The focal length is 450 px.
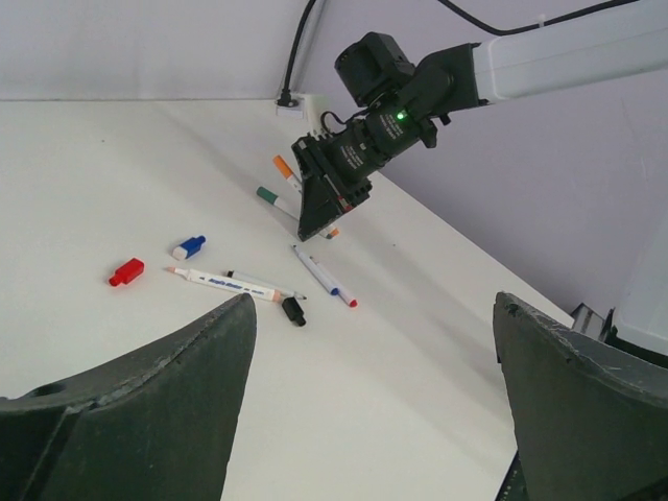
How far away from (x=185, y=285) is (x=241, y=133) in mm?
371

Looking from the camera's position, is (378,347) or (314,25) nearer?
(378,347)

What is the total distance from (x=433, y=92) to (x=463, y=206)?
0.424m

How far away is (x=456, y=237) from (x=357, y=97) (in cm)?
36.0

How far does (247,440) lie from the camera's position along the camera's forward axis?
0.353 meters

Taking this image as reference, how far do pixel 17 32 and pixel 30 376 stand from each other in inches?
17.38

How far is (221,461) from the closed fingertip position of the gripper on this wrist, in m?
0.063

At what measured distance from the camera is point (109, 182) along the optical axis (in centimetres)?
53.4

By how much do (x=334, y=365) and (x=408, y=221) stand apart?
1.160ft

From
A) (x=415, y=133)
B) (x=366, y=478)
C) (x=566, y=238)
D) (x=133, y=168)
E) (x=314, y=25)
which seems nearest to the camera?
(x=366, y=478)

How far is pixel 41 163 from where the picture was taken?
20.38 inches

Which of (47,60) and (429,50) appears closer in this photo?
(47,60)

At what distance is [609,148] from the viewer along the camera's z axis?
2.122 ft

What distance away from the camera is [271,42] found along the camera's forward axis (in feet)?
2.821

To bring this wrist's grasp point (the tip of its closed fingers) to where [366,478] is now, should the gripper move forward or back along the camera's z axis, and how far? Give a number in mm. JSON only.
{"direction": "forward", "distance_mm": 212}

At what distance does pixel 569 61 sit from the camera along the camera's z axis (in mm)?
358

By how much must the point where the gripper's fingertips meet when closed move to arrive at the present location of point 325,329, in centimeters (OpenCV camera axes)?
(-2.2, 6.5, 32.6)

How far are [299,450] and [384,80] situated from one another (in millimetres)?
360

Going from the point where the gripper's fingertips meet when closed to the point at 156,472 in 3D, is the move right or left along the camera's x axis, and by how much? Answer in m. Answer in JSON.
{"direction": "left", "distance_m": 0.047}

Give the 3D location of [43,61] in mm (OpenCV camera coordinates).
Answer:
(-364, -239, 602)

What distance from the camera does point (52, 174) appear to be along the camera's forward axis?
0.508 meters

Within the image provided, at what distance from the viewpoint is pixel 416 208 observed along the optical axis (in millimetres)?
783

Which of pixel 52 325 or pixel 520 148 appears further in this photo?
pixel 520 148

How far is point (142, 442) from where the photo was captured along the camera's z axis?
0.268ft

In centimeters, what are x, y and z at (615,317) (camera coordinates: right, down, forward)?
(27.0, 6.5, 40.3)

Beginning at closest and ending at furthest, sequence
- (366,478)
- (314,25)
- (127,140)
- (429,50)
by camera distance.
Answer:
(366,478) → (127,140) → (429,50) → (314,25)

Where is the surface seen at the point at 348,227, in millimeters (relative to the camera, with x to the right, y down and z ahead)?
(22, -34, 649)
